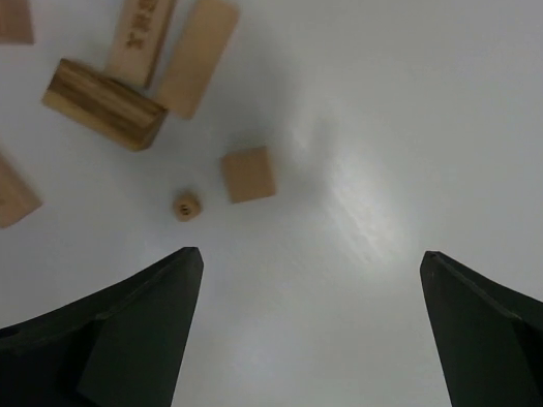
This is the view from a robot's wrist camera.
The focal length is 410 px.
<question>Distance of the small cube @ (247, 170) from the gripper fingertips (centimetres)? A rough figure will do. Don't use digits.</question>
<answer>twelve centimetres</answer>
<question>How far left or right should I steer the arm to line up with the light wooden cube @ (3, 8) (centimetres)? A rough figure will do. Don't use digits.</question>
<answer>seventeen centimetres left</answer>
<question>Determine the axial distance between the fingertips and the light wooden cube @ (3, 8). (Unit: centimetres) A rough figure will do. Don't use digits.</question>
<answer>fifteen centimetres</answer>
